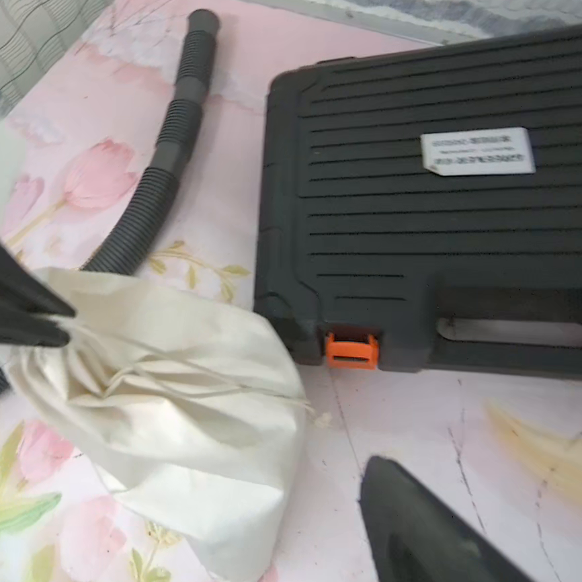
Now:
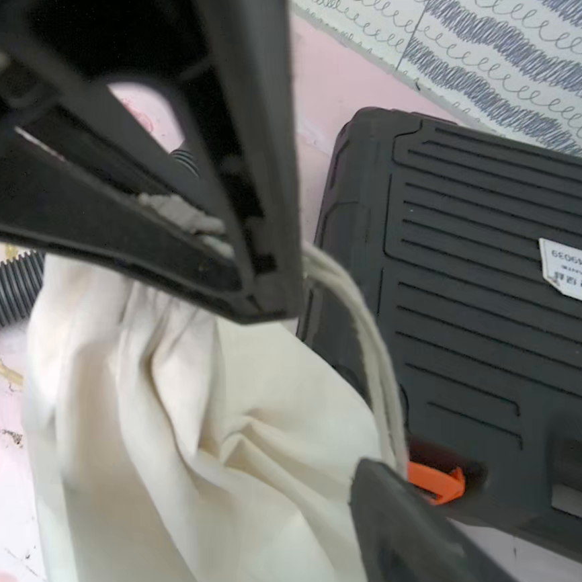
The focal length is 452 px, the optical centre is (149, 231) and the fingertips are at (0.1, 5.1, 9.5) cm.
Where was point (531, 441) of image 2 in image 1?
[415, 300]
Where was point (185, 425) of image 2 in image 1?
[60, 387]
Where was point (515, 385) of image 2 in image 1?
[403, 262]
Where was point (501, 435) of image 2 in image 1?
[392, 303]
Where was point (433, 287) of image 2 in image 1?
[337, 208]
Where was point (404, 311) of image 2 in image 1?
[315, 235]
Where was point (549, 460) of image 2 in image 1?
[430, 310]
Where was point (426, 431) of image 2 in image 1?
[336, 318]
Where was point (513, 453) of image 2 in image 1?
[402, 313]
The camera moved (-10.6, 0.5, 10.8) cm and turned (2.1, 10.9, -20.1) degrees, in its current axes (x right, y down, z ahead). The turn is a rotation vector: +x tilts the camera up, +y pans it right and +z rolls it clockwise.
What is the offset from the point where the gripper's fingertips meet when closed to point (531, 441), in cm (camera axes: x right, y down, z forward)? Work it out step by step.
Match in image 1: (415, 300)
Lens distortion: small
With the camera's turn undone = (415, 300) rotated by (-2.1, -10.9, 20.1) degrees = (275, 378)
Parallax in x = 275 - 531 = -256 px
Pixels from centre = 275 - 149 = 126 px
Depth = (focal length * move right - pixels from centre * move ahead) / parallax = (452 * (-10.6) - 126 * 10.8) / (-256) = (-4791.2 - 1360.8) / (-256) = -6152 / (-256) = 24.0 cm
Right of the camera ~ 20.4 cm
Down from the camera ~ 10.4 cm
From the fingertips = (right, down, depth) - fingertips = (20.4, 10.4, 24.0) - (0.1, 5.1, 9.5) = (20.3, 5.3, 14.5) cm
Between the fingers? no
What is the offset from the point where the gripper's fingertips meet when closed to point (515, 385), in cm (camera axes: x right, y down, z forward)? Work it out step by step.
Match in image 1: (403, 262)
Lens distortion: small
With the camera's turn undone = (403, 262) rotated by (-2.1, -10.9, 20.1) degrees = (276, 340)
Parallax in x = 276 - 515 = -239 px
Pixels from centre = 276 - 149 = 127 px
Depth = (focal length * move right - pixels from centre * move ahead) / parallax = (452 * (-10.6) - 127 * 10.8) / (-239) = (-4791.2 - 1371.6) / (-239) = -6162.8 / (-239) = 25.8 cm
Right of the camera ~ 21.0 cm
Down from the camera ~ 8.2 cm
From the fingertips = (right, down, depth) - fingertips = (21.0, 8.2, 25.8) - (0.1, 5.1, 9.5) = (20.9, 3.1, 16.3) cm
Between the fingers? no
